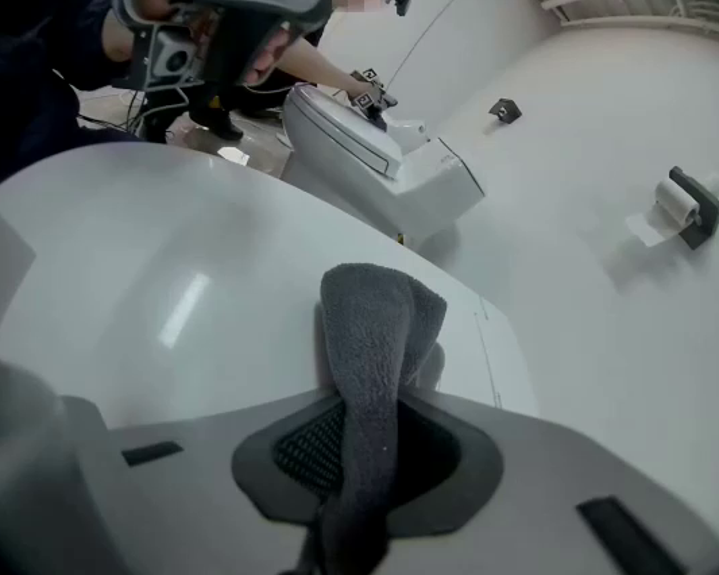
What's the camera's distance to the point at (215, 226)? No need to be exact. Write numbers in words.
Four inches.
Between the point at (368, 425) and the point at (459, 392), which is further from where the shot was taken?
The point at (459, 392).
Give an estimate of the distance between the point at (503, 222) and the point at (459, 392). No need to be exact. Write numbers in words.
Twenty-nine inches.
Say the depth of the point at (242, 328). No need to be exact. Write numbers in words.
Four inches.
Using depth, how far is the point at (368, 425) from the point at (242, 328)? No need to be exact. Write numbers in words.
Three inches.
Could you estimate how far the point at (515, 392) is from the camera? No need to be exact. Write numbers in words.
Ten inches.
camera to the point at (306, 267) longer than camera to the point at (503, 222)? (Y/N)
N.
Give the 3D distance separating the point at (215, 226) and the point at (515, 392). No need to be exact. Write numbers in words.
Sixteen inches.
